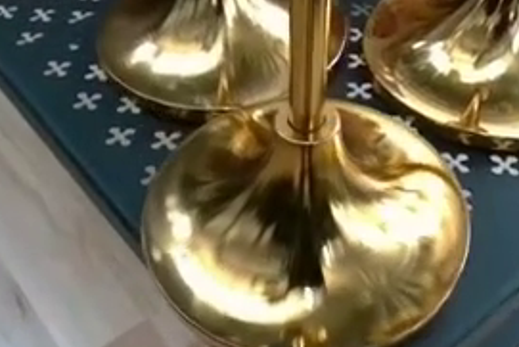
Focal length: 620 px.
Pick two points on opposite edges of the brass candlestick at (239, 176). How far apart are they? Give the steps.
Physical size ≈ 5.2 cm
Edge pixels: (144, 220), (378, 113)
Size in pixels = √((378 − 144)² + (220 − 113)²) = 257 px
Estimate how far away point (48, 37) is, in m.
0.17
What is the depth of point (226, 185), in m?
0.12
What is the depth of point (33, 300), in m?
0.28
